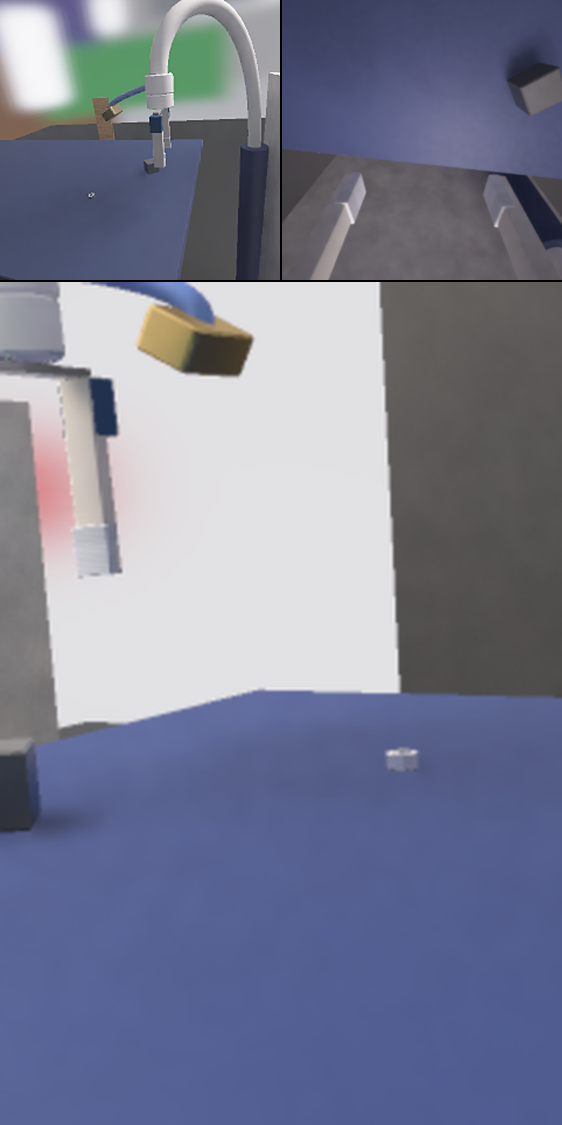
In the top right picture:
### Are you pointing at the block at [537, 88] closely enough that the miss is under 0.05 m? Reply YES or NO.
NO

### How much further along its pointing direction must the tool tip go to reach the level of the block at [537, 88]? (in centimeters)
7.0 cm

